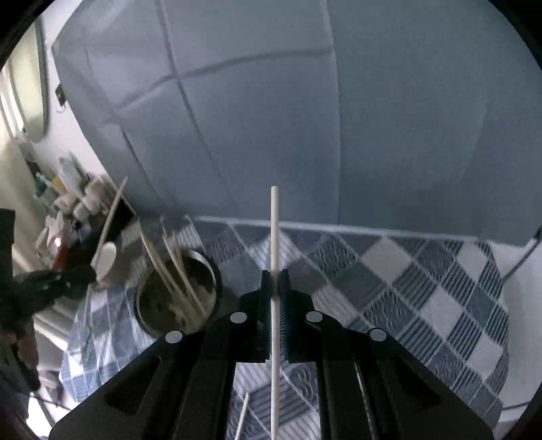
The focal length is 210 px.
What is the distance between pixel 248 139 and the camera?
0.288m

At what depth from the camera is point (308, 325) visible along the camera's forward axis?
0.076 m

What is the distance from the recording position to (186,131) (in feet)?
0.973

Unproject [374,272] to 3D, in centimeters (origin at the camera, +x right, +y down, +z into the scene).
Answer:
(18.2, 8.2, 32.5)

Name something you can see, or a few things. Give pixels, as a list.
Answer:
- pale chopstick (274, 230)
- holder (178, 298)

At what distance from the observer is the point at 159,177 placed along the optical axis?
405 millimetres

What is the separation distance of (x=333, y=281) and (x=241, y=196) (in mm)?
229

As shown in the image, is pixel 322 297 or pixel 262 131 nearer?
pixel 262 131

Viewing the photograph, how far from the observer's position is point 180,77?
0.221 metres

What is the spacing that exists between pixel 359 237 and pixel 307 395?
29.3 centimetres

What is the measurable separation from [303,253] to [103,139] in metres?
0.524

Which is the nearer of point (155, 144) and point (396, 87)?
point (396, 87)

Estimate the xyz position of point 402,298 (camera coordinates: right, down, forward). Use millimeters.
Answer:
(222, 122, 283)

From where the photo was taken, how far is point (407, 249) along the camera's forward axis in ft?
1.089

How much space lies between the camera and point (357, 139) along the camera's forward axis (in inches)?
9.55

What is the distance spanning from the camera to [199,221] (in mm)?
485

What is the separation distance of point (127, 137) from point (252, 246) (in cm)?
35.4

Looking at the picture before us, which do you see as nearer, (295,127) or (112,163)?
(295,127)
